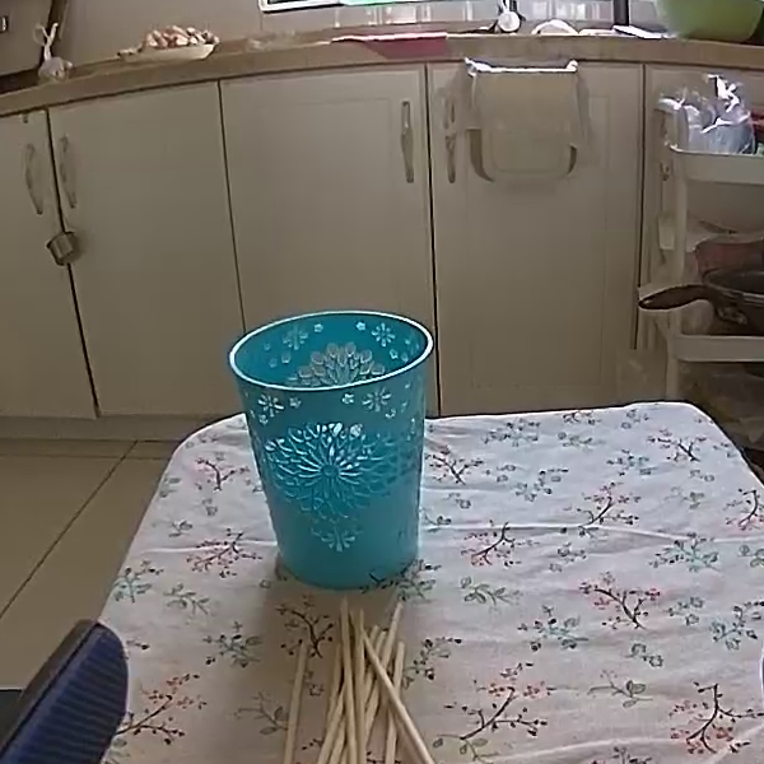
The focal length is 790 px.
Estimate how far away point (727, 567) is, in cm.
51.3
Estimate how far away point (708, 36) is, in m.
1.216
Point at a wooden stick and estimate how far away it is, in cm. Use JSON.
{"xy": [414, 744], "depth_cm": 38.1}
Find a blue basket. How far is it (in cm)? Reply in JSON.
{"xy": [329, 410], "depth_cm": 44.7}
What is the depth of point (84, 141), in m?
1.303
